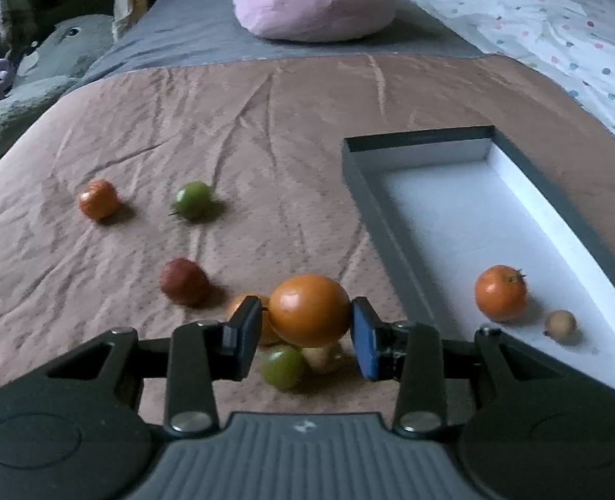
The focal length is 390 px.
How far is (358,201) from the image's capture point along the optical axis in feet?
1.081

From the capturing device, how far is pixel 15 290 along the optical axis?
26.3 centimetres

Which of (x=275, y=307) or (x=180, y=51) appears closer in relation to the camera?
(x=275, y=307)

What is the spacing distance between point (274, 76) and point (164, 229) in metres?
0.305

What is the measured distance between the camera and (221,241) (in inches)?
12.59

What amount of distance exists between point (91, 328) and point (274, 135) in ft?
0.908

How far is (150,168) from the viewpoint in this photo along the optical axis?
15.03 inches

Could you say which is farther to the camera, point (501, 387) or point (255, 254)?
point (255, 254)

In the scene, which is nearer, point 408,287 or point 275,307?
point 275,307

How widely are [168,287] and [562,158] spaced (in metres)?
0.466

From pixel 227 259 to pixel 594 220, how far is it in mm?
373

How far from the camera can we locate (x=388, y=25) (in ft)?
2.161

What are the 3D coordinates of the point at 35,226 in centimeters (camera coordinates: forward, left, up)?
(31.4, 26.7, 1.7)

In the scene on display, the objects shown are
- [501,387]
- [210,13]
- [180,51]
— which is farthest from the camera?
[210,13]

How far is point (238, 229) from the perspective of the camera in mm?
328

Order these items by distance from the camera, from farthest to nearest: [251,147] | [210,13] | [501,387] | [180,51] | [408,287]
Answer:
[210,13]
[180,51]
[251,147]
[408,287]
[501,387]

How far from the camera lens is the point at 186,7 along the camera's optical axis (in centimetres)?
87.0

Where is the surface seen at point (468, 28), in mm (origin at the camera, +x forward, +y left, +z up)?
(722, -368, 494)

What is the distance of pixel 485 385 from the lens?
0.076 meters

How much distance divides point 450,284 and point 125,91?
0.497 meters

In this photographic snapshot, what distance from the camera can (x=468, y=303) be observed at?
0.271m

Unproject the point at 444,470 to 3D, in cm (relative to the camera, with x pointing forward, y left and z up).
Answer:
(5.1, -2.1, -3.5)

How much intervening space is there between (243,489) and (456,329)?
23.8cm
